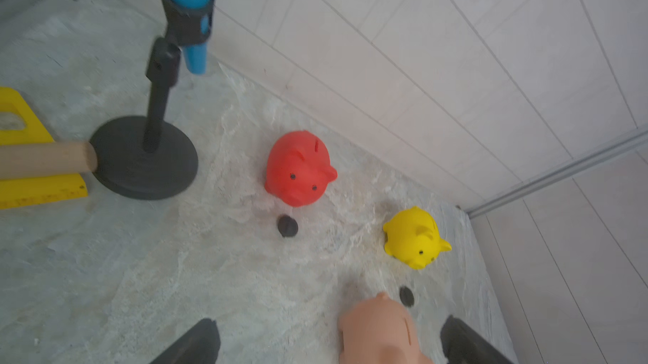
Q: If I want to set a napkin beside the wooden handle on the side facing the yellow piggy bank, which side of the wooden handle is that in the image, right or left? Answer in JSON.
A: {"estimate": "right"}
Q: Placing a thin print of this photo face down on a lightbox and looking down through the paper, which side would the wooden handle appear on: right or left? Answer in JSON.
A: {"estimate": "right"}
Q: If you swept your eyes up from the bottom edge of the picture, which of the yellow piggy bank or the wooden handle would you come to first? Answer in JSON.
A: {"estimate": "the yellow piggy bank"}
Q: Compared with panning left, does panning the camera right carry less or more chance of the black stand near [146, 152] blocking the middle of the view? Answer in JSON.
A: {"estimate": "less"}
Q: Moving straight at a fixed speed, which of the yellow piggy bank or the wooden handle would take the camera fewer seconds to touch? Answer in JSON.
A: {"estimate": "the wooden handle"}
